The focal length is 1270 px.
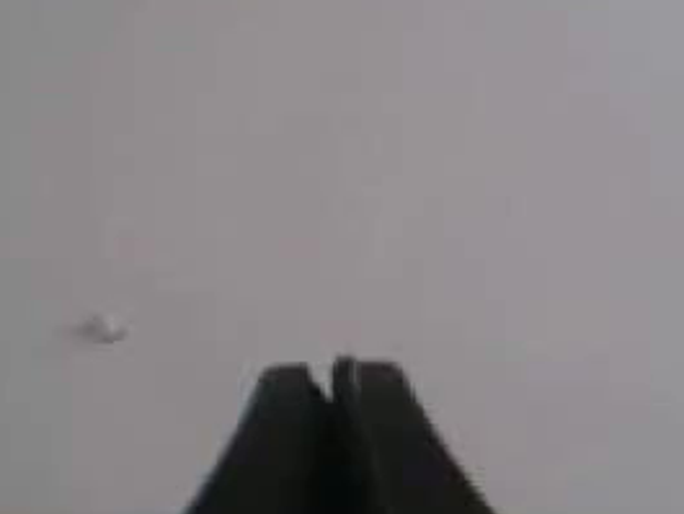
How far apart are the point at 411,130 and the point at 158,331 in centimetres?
17.0

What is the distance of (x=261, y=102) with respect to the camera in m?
0.632

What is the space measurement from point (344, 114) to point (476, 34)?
0.258 ft

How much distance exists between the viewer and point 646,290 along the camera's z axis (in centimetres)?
73.1

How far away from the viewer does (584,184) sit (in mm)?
692

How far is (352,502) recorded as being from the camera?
97mm

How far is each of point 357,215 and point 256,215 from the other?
0.176 feet

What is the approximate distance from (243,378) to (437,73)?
0.646ft

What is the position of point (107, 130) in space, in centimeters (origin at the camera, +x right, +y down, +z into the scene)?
(-11.6, -6.2, 62.2)

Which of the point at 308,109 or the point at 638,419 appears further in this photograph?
the point at 638,419

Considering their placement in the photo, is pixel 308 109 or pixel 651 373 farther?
pixel 651 373

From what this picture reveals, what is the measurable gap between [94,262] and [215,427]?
0.121m

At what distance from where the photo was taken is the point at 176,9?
0.603 metres

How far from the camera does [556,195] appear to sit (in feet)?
2.267

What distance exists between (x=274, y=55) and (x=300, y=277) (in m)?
0.125

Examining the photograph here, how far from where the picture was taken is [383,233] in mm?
679

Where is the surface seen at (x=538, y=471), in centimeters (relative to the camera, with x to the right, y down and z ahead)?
(11.5, 12.4, 77.0)

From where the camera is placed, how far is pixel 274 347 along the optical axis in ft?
2.285

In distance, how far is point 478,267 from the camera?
2.296 ft

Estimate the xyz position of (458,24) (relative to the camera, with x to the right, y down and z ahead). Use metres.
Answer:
(0.059, -0.117, 0.636)
